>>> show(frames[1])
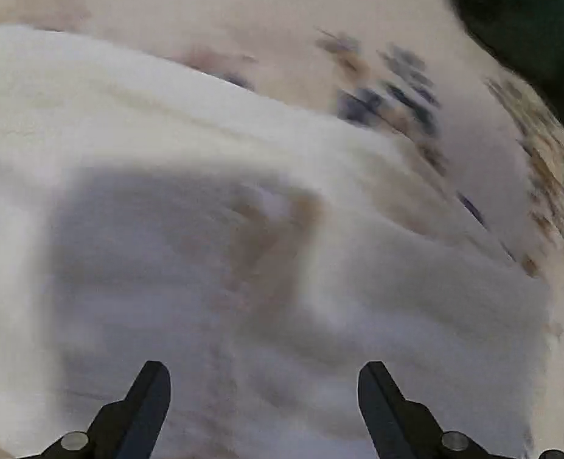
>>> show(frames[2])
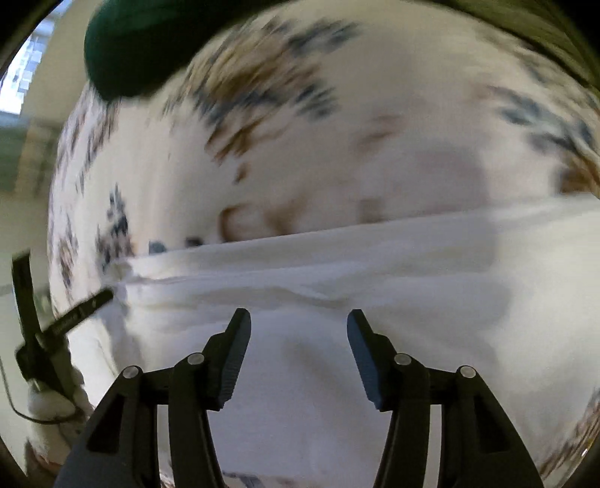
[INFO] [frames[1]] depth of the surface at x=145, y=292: 6.9 inches
